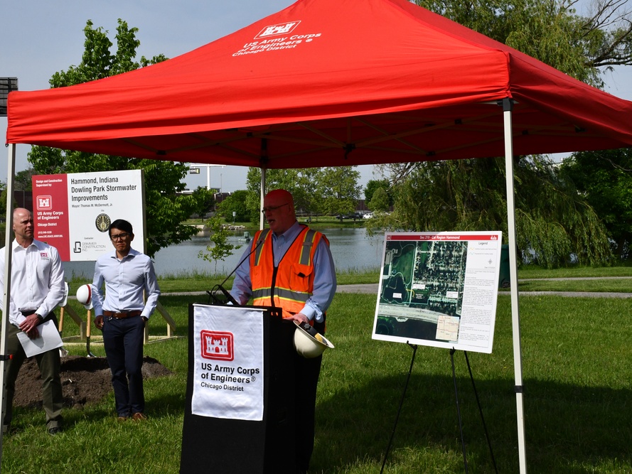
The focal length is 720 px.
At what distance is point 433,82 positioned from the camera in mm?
3824

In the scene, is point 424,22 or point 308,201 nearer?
point 424,22

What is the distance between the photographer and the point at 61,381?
7.37 meters

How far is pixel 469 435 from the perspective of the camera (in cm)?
584

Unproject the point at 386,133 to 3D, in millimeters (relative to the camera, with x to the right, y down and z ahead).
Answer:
(596, -879, 6061)

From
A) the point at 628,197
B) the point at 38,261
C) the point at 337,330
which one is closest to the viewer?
the point at 38,261

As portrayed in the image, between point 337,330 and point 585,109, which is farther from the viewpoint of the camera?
point 337,330

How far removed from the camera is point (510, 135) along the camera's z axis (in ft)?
12.2

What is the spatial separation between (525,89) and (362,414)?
141 inches

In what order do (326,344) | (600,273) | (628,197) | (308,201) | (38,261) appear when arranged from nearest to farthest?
(326,344) < (38,261) < (600,273) < (628,197) < (308,201)

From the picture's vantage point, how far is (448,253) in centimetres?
463

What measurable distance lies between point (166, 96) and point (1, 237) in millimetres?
57765

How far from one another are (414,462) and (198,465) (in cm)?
164

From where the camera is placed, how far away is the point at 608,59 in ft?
97.7

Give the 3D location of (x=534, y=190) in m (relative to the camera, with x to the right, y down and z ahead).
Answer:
(6.62, -1.40, 21.75)

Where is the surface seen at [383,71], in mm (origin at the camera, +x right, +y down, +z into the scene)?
(370, -909, 3928)

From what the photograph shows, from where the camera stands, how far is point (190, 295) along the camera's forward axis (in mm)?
17503

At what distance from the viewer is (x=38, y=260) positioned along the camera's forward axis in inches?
238

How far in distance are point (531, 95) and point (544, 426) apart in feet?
10.7

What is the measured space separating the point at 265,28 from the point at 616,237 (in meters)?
30.2

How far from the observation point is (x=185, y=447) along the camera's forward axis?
14.6 feet

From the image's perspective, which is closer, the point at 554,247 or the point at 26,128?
the point at 26,128

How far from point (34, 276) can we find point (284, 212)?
8.16 ft
